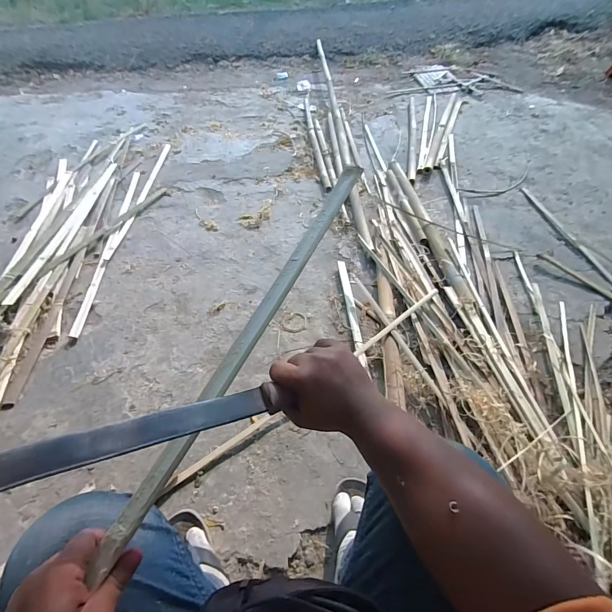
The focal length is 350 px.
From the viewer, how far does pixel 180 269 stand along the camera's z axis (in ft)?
4.237

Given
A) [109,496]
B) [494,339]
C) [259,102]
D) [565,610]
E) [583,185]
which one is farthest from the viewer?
[259,102]

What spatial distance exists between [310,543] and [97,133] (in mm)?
2503

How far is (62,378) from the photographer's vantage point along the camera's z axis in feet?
3.231

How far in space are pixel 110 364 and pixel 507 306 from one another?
1.223 m

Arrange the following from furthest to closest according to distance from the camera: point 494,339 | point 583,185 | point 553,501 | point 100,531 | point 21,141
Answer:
1. point 21,141
2. point 583,185
3. point 494,339
4. point 553,501
5. point 100,531

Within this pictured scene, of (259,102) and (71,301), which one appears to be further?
(259,102)

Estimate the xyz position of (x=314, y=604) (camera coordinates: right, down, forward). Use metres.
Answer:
(0.007, 0.241, 0.286)

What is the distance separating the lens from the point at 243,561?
28.36 inches

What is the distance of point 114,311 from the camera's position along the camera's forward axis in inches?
45.43

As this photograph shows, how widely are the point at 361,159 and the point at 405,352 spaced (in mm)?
1236

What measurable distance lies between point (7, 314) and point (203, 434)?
777 mm

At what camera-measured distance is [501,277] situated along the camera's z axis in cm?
122.5

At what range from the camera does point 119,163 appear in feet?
6.086

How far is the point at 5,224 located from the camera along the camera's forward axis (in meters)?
1.518

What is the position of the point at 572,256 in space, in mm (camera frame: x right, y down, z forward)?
(993, -184, 1320)

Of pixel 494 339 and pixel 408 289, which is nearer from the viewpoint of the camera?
pixel 494 339

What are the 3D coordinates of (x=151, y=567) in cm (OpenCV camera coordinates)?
(-16.9, 28.5, 38.6)

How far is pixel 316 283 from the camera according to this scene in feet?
4.031

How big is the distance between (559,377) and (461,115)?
2.018m

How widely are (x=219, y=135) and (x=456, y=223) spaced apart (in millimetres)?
1490

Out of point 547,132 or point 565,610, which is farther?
point 547,132

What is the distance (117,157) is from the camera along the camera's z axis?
1.916 metres
